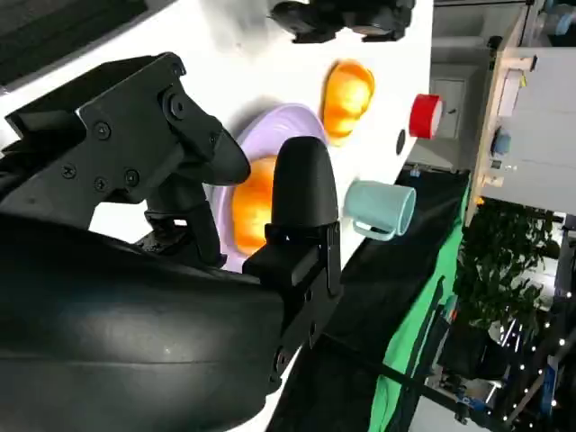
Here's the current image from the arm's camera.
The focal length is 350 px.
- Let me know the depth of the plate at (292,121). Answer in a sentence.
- It's 36.8 cm away.
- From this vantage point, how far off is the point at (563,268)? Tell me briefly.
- Close to 390.6 cm.
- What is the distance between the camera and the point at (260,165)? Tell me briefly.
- 31.5 cm, roughly.
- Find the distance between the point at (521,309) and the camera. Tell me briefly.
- Looks like 391.9 cm.
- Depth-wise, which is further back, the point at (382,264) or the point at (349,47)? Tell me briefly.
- The point at (382,264), by depth.
